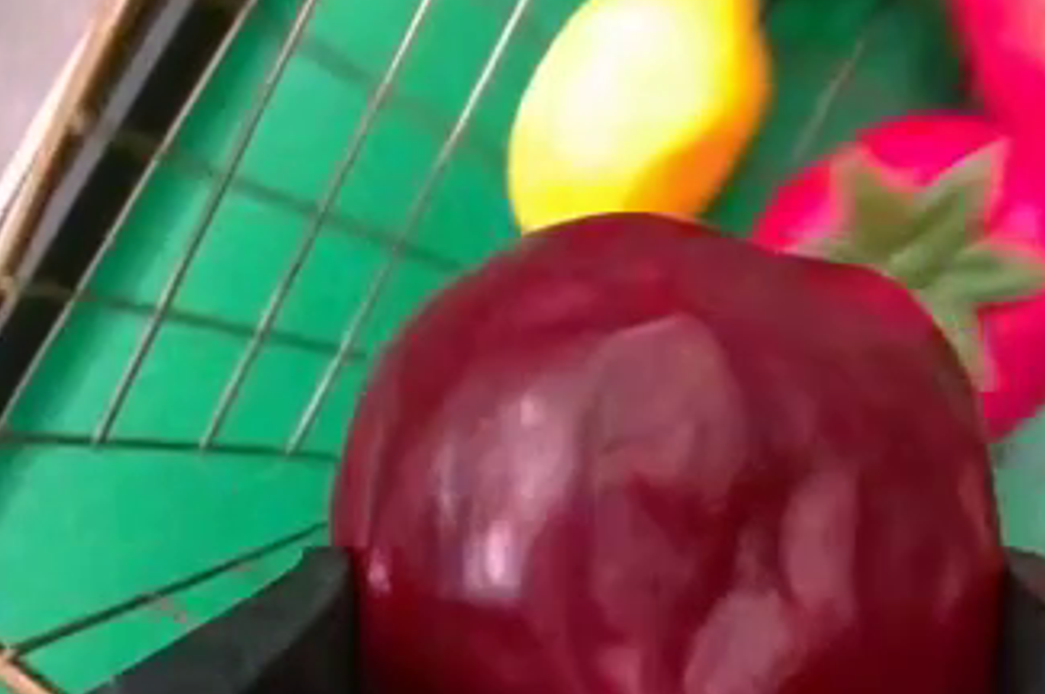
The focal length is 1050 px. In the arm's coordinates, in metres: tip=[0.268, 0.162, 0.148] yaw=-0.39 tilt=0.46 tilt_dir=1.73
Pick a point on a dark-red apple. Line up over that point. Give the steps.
Dark-red apple: pixel (663, 583)
Where the gripper would land: (677, 597)
Error right in the image ≈ 0.003 m
Error up in the image ≈ 0.004 m
Image right, in the arm's axes = (cos(yaw), sin(yaw)) = (cos(-0.39), sin(-0.39)) = (0.925, -0.380)
Image up, in the arm's axes = (-sin(yaw), cos(yaw)) = (0.380, 0.925)
Move = error right × image right + error up × image up = 0.003 × (0.925, -0.380) + 0.004 × (0.380, 0.925) = (0.004, 0.003) m
Target = tip + move = (0.268, 0.162) + (0.004, 0.003) = (0.272, 0.165) m
Length of the move = √(0.004² + 0.003²) = 0.005 m
Lined up before moving (within 0.02 m)? 0.005 < 0.02, so yes
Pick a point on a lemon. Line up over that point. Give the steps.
Lemon: pixel (641, 91)
Where the gripper would land: (677, 597)
Error right in the image ≈ -0.024 m
Error up in the image ≈ 0.090 m
Image right, in the arm's axes = (cos(yaw), sin(yaw)) = (cos(-0.39), sin(-0.39)) = (0.925, -0.380)
Image up, in the arm's axes = (-sin(yaw), cos(yaw)) = (0.380, 0.925)
Move = error right × image right + error up × image up = -0.024 × (0.925, -0.380) + 0.090 × (0.380, 0.925) = (0.012, 0.092) m
Target = tip + move = (0.268, 0.162) + (0.012, 0.092) = (0.280, 0.254) m
Length of the move = √(0.012² + 0.092²) = 0.093 m
Lined up before moving (within 0.02 m)? 0.093 ≥ 0.02, so no
